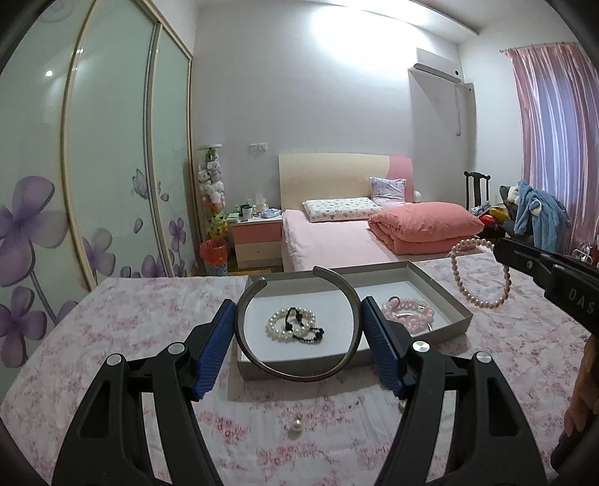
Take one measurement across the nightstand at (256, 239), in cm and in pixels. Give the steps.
Physical size ~ 47.6 cm
Edges: (255, 217), (259, 267)
Size in pixels = sqrt((259 - 255)**2 + (267 - 217)**2) = 50 px
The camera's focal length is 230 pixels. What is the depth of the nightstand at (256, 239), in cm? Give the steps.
Depth = focal length * physical size / size in pixels = 230 * 47.6 / 50 = 219.0 cm
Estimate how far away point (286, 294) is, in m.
0.409
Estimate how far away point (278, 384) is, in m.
0.229
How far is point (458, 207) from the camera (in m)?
1.335
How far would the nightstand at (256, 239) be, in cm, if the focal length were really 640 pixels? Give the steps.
Depth = focal length * physical size / size in pixels = 640 * 47.6 / 50 = 609.3 cm
